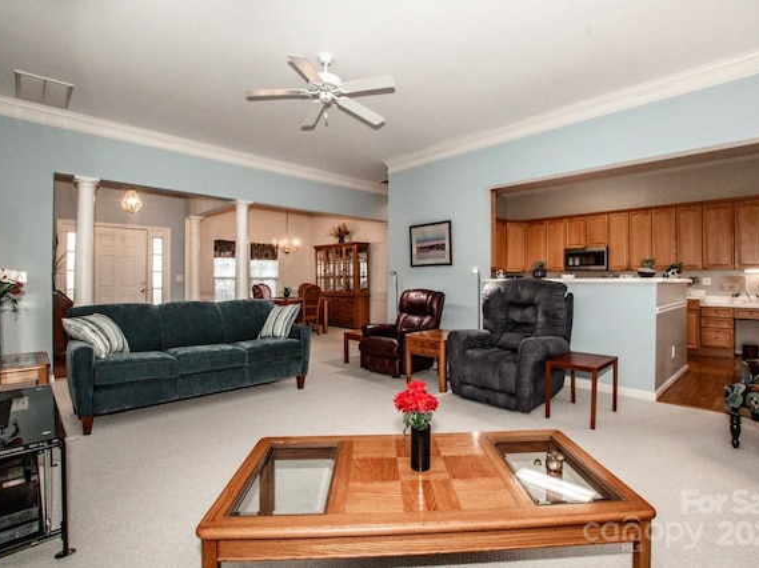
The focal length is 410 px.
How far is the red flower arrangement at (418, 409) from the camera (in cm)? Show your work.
Edge pixels: (416, 379), (416, 429)
Real size ~ 19.6 cm
Size in pixels = 429 - 379 = 50 px
Depth = focal length * real size / size in pixels = 410 * 19.6 / 50 = 160.7 cm
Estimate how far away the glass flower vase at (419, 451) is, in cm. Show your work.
Edge pixels: (420, 428), (420, 472)
Real size ~ 17.1 cm
Size in pixels = 472 - 428 = 44 px
Depth = focal length * real size / size in pixels = 410 * 17.1 / 44 = 159.3 cm
